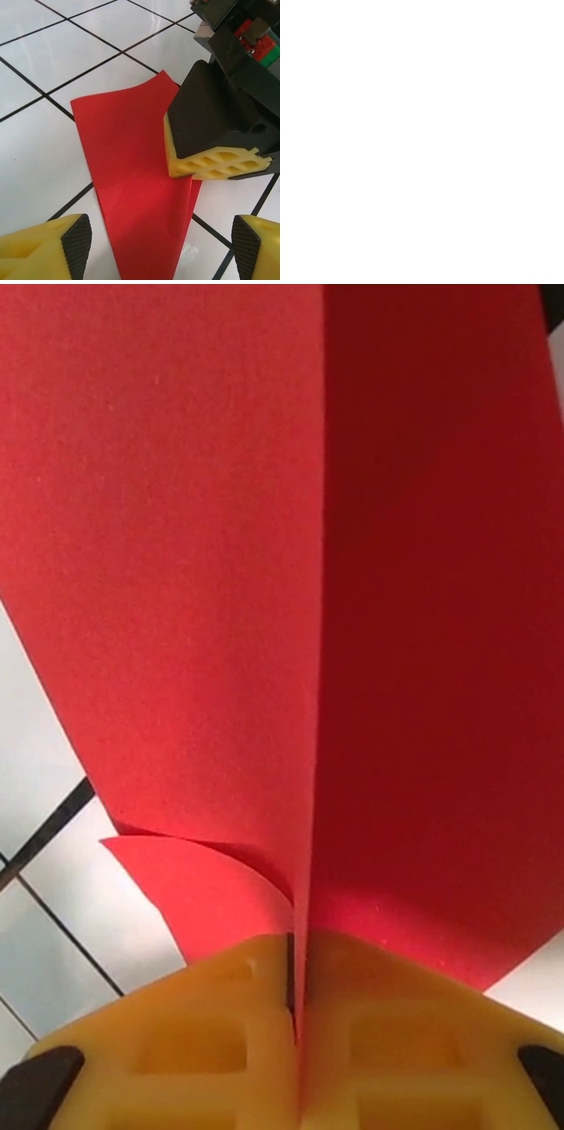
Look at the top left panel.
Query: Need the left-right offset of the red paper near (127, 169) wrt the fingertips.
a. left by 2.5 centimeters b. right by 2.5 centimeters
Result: a
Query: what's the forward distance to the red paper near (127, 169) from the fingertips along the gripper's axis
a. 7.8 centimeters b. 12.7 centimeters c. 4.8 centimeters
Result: a
